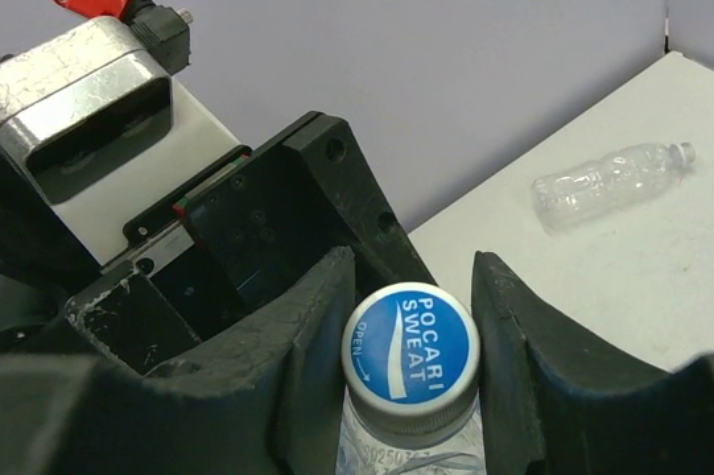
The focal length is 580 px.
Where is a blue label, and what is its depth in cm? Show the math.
Location: (409, 343)
Edges: (369, 388), (451, 306)
Apparent size = sqrt((451 - 369)^2 + (388 - 306)^2) = 116 px
Physical size: about 2.4 cm
Depth = focal length * physical size / apparent size = 580 * 2.4 / 116 = 12.0 cm
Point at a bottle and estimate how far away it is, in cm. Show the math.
Location: (391, 385)
Edges: (347, 393), (475, 393)
Apparent size = 475 - 347 = 128 px
Physical size: about 2.6 cm
Depth = focal length * physical size / apparent size = 580 * 2.6 / 128 = 11.8 cm
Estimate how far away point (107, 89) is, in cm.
14.4
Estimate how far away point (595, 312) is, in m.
0.67
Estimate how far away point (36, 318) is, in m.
0.26
